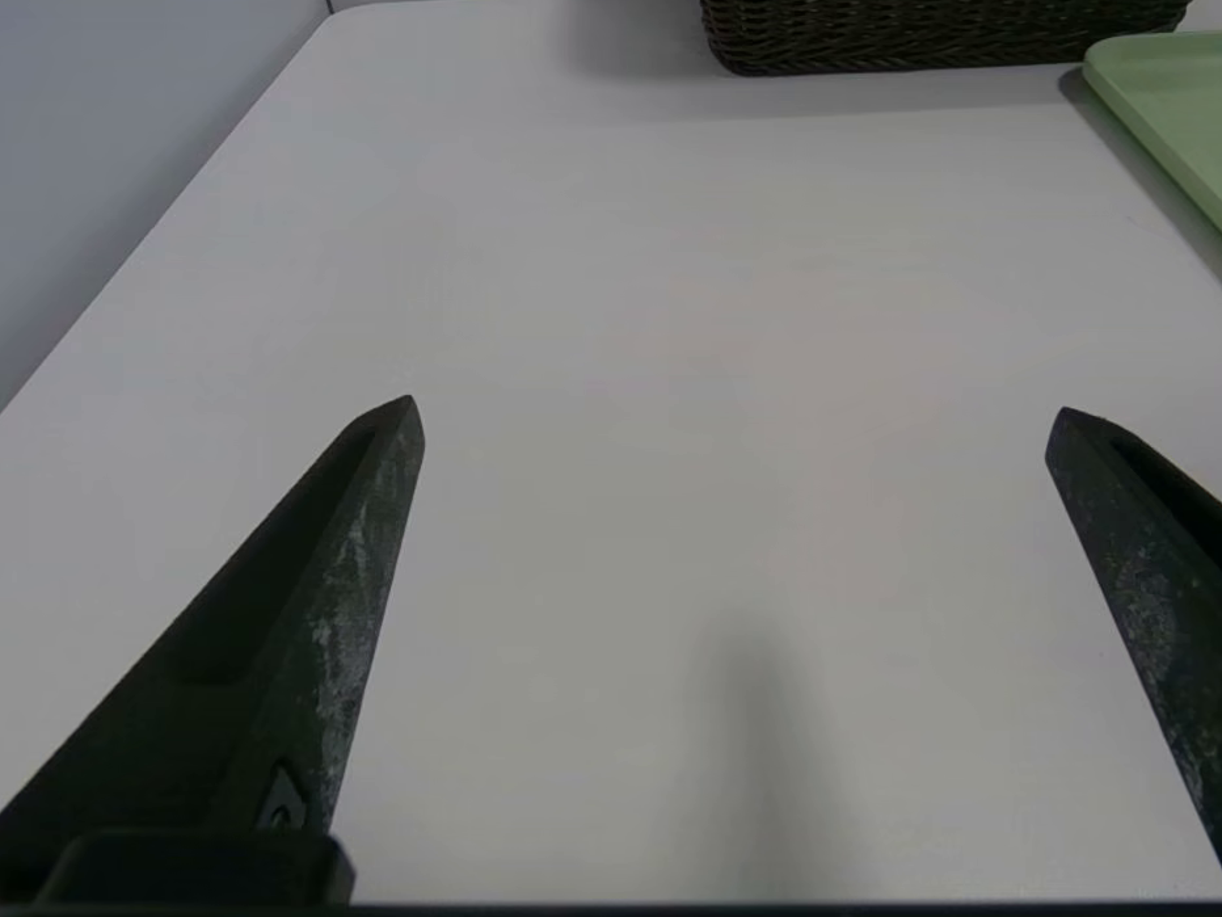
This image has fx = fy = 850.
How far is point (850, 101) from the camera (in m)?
0.409
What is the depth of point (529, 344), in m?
0.286
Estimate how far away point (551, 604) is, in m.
0.211
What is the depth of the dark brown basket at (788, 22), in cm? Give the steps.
Real size ~ 23.0 cm
Edges: (704, 24), (1174, 24)
Size in pixels = 1174 - 704 = 470 px
Distance = focal length * real size / size in pixels = 850 * 23.0 / 470 = 41.6 cm
